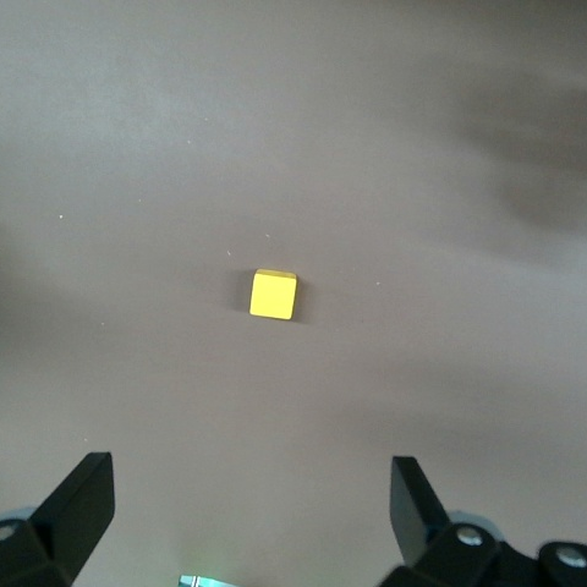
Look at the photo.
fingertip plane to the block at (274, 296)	16 inches
